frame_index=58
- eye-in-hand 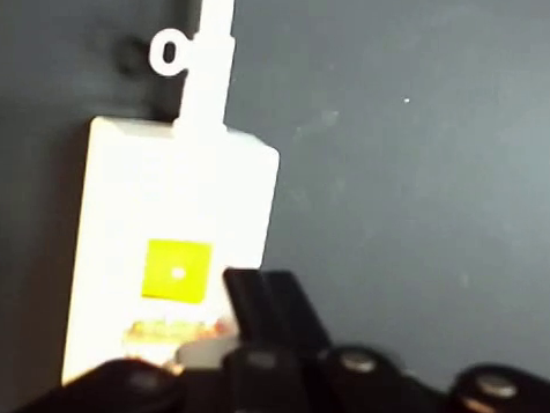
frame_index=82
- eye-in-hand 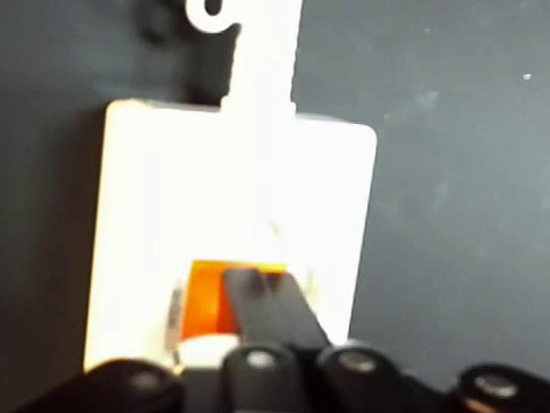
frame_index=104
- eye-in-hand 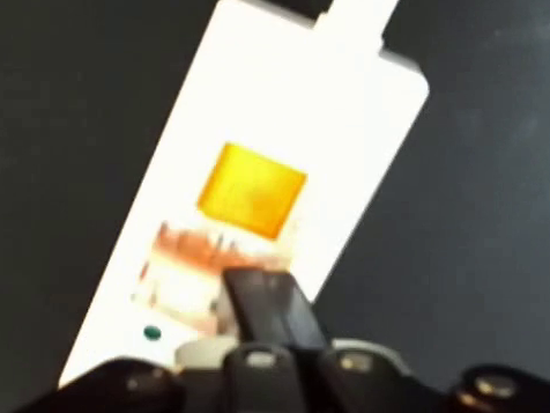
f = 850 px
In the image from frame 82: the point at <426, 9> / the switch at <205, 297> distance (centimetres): 9.9
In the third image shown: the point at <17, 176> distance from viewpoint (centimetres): 25.5
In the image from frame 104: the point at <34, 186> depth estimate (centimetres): 25.6
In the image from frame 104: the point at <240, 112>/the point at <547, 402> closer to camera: point at <547, 402>
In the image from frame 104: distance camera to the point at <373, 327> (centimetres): 26.8
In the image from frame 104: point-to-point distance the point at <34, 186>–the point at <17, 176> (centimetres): 0.6
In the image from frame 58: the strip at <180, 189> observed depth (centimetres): 24.7
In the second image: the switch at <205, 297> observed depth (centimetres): 17.3
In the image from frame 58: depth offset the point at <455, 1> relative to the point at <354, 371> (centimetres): 17.9
